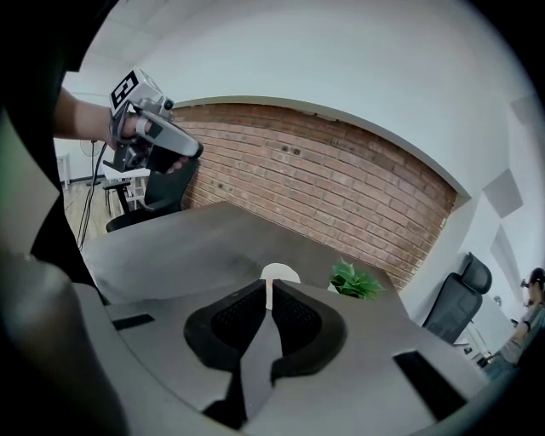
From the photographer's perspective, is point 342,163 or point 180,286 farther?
point 342,163

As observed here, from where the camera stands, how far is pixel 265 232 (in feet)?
2.150

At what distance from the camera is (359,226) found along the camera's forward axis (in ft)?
2.117

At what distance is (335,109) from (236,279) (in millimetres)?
776

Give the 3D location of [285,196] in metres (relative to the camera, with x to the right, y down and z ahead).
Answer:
(0.078, -0.122, 0.751)

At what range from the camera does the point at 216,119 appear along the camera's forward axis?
77.6 cm

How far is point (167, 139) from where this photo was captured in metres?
0.126

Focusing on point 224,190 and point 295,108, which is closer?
point 295,108

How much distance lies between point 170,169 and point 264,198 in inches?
24.84

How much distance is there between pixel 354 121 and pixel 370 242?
651 millimetres

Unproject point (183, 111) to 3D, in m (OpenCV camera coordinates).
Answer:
(-0.836, -0.987, 0.862)

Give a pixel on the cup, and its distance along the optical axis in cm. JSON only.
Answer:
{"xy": [276, 274], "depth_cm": 32.1}

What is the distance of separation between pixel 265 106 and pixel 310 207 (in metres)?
0.678

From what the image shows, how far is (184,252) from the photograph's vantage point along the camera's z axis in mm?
367

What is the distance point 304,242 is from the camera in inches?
27.24

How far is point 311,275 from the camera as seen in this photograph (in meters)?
0.463

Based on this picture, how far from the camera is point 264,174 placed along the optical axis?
0.763 m

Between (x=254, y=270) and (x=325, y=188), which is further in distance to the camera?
(x=325, y=188)
